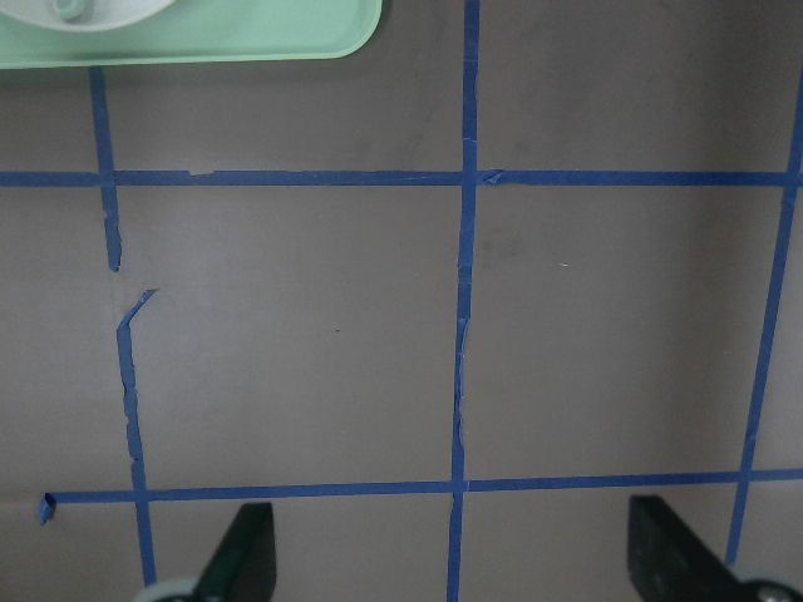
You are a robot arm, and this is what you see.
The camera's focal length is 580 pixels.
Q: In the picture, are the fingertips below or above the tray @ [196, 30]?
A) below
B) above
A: A)
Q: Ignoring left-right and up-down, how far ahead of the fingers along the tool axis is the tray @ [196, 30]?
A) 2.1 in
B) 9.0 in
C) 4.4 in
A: B)
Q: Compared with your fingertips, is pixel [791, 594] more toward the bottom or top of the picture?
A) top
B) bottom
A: B)
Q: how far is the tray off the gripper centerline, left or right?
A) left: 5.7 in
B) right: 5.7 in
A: A)
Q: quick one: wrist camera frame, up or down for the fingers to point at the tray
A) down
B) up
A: B)
